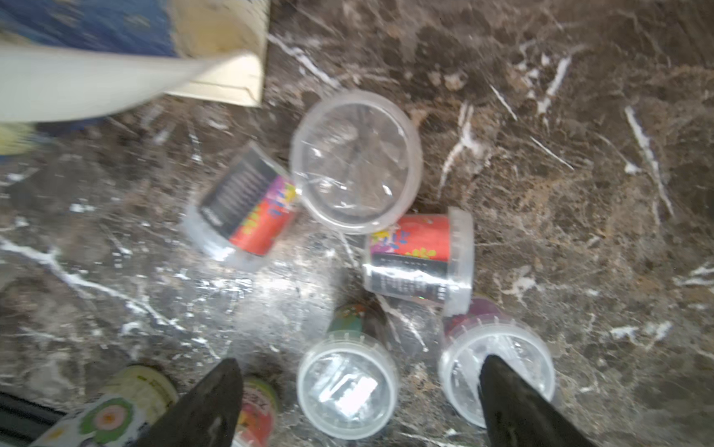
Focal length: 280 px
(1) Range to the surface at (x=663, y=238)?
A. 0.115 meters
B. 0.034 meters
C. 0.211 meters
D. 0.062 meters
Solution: C. 0.211 meters
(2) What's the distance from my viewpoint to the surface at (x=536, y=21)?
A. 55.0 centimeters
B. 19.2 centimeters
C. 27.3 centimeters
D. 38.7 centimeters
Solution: B. 19.2 centimeters
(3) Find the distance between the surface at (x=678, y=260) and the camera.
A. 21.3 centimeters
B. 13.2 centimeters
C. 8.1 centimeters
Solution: A. 21.3 centimeters
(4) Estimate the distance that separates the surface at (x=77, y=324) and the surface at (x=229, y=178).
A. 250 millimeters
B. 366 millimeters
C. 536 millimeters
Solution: A. 250 millimeters
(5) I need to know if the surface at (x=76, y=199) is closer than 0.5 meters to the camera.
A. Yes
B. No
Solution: A. Yes
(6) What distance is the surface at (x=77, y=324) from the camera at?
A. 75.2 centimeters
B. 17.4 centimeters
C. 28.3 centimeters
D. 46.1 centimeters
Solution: C. 28.3 centimeters
